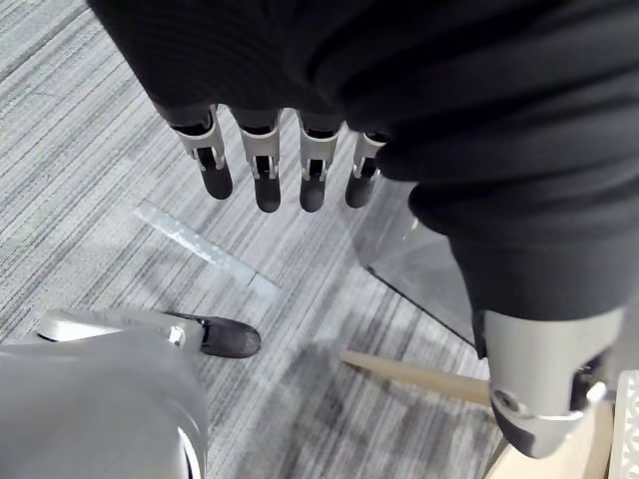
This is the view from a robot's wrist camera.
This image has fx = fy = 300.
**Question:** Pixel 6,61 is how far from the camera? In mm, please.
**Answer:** Looks like 519 mm.

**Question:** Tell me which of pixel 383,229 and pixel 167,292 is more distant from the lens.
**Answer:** Pixel 383,229 is more distant.

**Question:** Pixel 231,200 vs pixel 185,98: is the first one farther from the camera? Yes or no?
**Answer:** yes

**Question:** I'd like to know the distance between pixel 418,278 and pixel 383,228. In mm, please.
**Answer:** They're about 135 mm apart.

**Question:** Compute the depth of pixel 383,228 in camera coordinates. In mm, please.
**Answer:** I'd say 677 mm.

